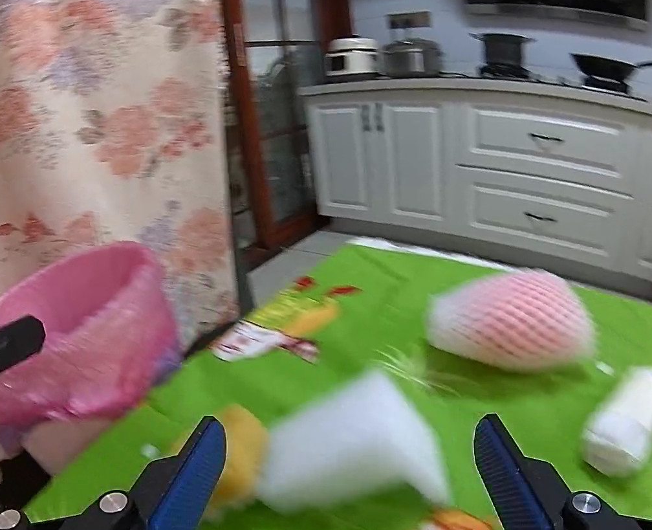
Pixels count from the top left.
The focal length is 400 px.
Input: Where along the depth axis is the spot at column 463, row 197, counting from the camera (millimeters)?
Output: 1612 millimeters.
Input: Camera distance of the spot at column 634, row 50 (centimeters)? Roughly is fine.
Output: 124 centimeters.
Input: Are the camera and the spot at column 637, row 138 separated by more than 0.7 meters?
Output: Yes.
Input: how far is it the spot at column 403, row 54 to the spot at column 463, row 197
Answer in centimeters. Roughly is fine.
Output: 76 centimeters.
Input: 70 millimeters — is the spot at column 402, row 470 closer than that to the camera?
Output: No.
